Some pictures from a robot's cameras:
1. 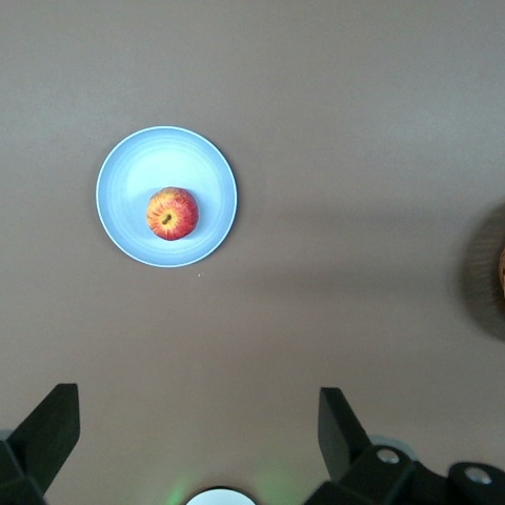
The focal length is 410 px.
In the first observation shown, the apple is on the left.
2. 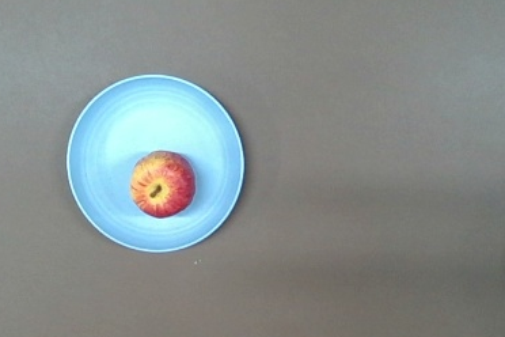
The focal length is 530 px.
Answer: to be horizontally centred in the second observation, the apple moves right.
